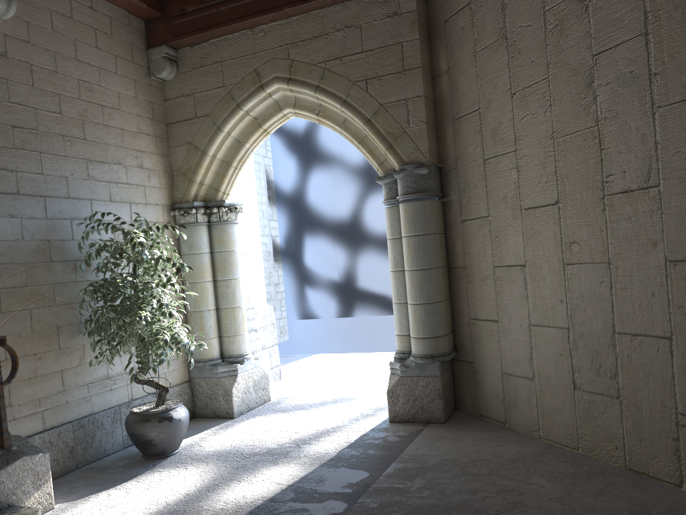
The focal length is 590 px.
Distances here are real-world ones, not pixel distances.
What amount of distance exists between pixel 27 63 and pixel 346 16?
208 centimetres

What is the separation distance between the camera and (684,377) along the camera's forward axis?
8.51 ft

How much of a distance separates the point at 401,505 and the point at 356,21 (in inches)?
124

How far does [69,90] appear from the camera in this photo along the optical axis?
3.90m

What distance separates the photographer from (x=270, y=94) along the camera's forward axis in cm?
446

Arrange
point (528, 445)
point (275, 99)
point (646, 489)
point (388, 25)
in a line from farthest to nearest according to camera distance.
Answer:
point (275, 99) > point (388, 25) > point (528, 445) > point (646, 489)

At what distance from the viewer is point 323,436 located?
397 centimetres

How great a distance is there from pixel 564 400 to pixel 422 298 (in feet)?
3.74

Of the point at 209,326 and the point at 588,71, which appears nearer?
the point at 588,71

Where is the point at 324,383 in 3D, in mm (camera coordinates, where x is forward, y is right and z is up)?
(5735, -178, -953)

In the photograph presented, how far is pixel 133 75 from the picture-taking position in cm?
447

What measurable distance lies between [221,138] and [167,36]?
2.82ft

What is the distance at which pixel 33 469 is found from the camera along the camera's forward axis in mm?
3006

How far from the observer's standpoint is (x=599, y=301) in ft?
9.83

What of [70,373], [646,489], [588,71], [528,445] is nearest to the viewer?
[646,489]

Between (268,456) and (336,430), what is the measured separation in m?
0.62

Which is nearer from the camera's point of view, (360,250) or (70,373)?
(70,373)

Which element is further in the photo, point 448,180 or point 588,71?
point 448,180

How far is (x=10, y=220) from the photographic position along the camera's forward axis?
3443mm

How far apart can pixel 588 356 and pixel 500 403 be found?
88 cm

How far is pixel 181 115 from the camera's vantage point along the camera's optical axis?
15.4 feet

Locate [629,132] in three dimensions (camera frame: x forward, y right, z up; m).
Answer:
(2.73, 1.32, 0.70)

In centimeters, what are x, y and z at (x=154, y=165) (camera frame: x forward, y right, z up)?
(461, -147, 93)
